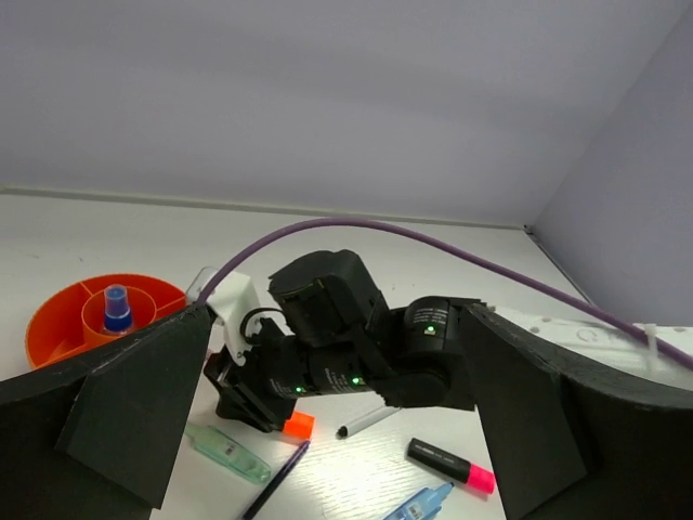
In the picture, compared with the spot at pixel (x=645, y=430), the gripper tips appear higher.
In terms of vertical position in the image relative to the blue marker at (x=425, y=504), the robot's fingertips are further up.
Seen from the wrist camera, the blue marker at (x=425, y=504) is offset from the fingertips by 9 centimetres to the right.
